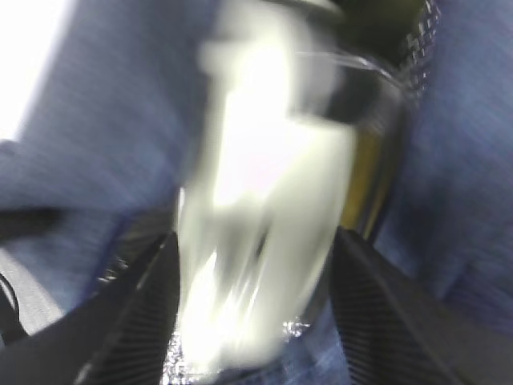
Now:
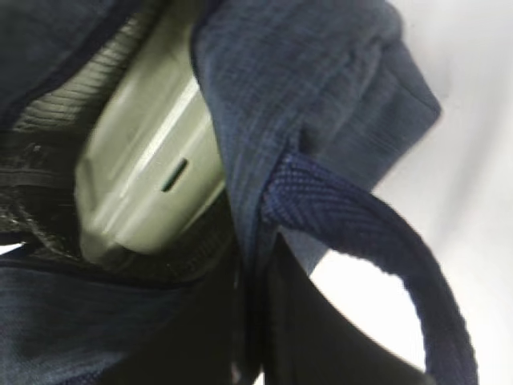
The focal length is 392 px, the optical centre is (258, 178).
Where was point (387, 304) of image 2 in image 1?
out of view
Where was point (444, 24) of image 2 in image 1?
out of view
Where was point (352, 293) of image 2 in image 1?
out of view
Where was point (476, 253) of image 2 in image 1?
out of view
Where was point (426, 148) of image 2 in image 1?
out of view
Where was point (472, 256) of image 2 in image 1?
out of view
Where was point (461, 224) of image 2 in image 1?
out of view
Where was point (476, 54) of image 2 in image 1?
out of view
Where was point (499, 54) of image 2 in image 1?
out of view
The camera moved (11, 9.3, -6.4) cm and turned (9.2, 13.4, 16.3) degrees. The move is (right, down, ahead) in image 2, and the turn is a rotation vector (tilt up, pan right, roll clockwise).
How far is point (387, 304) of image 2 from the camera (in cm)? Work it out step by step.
In image 1: out of view, so can't triangulate
Estimated depth: about 27.1 cm
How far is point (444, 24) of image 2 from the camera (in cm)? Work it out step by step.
In image 1: out of view, so can't triangulate
Estimated depth: about 28.2 cm
